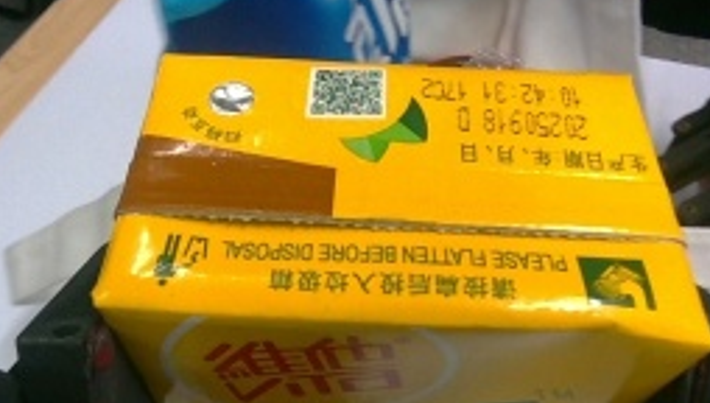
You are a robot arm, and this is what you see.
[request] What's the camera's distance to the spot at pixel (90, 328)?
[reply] 6.5 centimeters
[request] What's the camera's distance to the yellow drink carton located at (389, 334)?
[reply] 6.7 centimeters
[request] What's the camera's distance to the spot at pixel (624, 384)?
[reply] 7.5 centimeters
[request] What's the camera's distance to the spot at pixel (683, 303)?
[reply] 6.8 centimeters
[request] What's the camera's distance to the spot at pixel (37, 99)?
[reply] 42.2 centimeters
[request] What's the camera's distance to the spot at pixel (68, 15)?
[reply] 50.9 centimeters
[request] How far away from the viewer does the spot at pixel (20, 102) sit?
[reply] 44.4 centimeters
